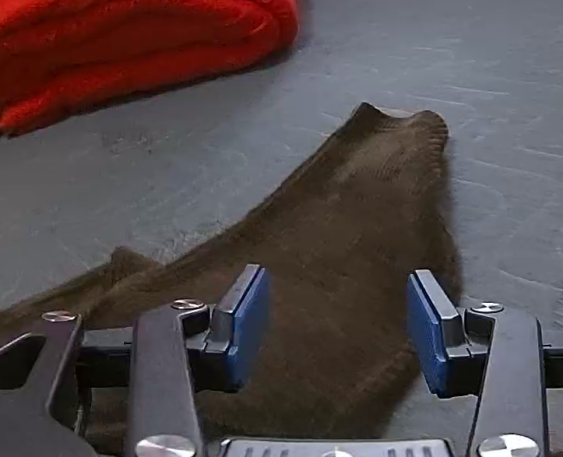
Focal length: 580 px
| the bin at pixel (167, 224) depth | not in view |
| the spot at (406, 402) depth | 0.385 meters |
| can see the folded red quilt | Y |
| the spot at (287, 371) distance from lens | 0.419 meters |
